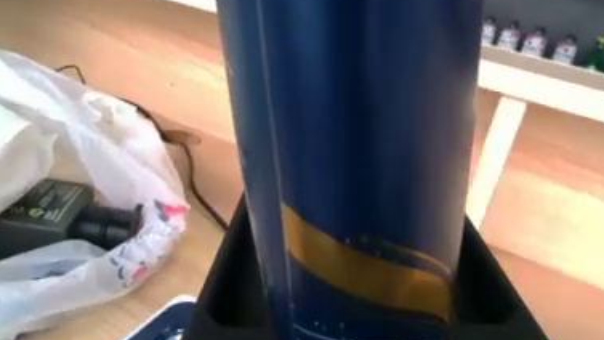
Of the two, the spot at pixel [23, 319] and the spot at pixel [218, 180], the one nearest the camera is the spot at pixel [23, 319].
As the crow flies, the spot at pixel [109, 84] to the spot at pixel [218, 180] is 24.1 cm.
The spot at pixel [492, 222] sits 49.0 cm from the camera.
